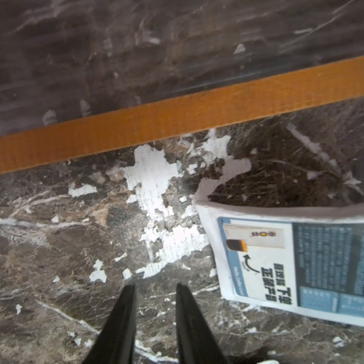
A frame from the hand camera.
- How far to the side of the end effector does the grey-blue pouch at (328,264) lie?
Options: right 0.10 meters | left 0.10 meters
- right 0.10 meters
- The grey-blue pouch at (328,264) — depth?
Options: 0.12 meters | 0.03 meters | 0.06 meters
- 0.12 meters
